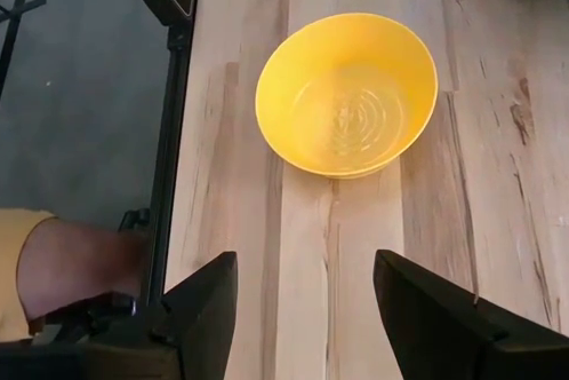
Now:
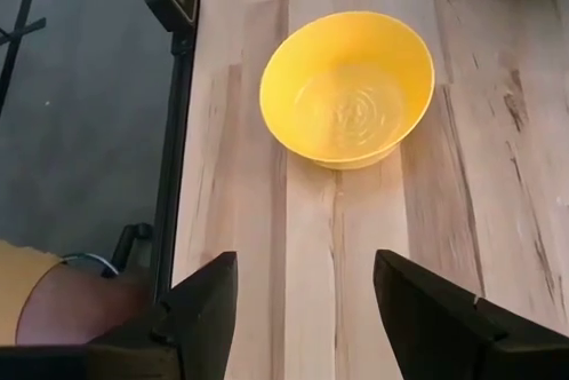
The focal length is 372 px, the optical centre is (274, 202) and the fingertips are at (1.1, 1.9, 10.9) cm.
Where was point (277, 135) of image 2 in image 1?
[272, 144]
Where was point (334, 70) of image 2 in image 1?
[334, 73]
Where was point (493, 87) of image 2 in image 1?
[499, 96]
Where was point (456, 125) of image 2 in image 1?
[459, 135]
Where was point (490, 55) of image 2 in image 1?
[498, 62]
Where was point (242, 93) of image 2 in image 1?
[239, 93]
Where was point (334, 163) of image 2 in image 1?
[330, 175]
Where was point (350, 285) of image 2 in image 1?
[343, 296]
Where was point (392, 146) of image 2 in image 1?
[392, 159]
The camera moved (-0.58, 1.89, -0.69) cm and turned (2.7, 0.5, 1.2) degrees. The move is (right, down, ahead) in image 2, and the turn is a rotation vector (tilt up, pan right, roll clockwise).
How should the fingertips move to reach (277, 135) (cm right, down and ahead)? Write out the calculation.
Same point in image 1: (272, 144)
Lens distortion: small
With the camera's turn undone = (272, 144) rotated by (-2.7, -0.5, -1.2) degrees = (268, 162)
Disparity in y = 162 - 135 = 27 px
Pixels from centre = 162 - 202 = -40 px
Depth = (focal length · move down - pixels from centre · move ahead) / disparity = (372 · 1.89 - (-40) · (-0.69)) / 27 = (703.08 - 27.6) / 27 = 675.48 / 27 = 25.0 cm
Right of the camera = (x - centre x) · depth / focal length = (277 - 274) · 25.0 / 372 = 0.2 cm
Down from the camera = (y - centre y) · depth / focal length = (135 - 202) · 25.0 / 372 = -4.5 cm
From the fingertips = (right, down, depth) - fingertips = (0.2, -4.5, 25.0) - (1.1, 1.9, 10.9) = (-0.9, -6.4, 14.1) cm
Would closing now pinch that exact spot? no
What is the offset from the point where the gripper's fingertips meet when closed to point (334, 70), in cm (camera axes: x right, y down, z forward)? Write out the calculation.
Same point in image 1: (334, 73)
Lens distortion: small
With the camera's turn undone = (334, 73) rotated by (-2.7, -0.5, -1.2) degrees = (327, 91)
Disparity in y = 91 - 70 = 21 px
Pixels from centre = 91 - 202 = -111 px
Depth = (focal length · move down - pixels from centre · move ahead) / disparity = (372 · 1.89 - (-111) · (-0.69)) / 21 = (703.08 - 76.59) / 21 = 626.49 / 21 = 29.8 cm
Right of the camera = (x - centre x) · depth / focal length = (334 - 274) · 29.8 / 372 = 4.8 cm
Down from the camera = (y - centre y) · depth / focal length = (70 - 202) · 29.8 / 372 = -10.6 cm
From the fingertips = (right, down, depth) - fingertips = (4.8, -10.6, 29.8) - (1.1, 1.9, 10.9) = (3.7, -12.5, 18.9) cm
Would closing now pinch that exact spot? no
